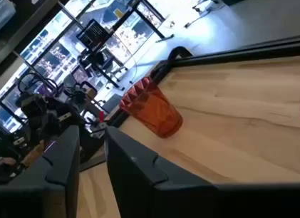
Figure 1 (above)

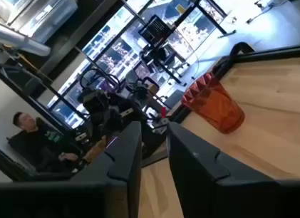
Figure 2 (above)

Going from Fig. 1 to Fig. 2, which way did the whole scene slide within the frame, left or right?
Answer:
Right
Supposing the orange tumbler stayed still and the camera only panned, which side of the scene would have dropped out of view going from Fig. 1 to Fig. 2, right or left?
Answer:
Right
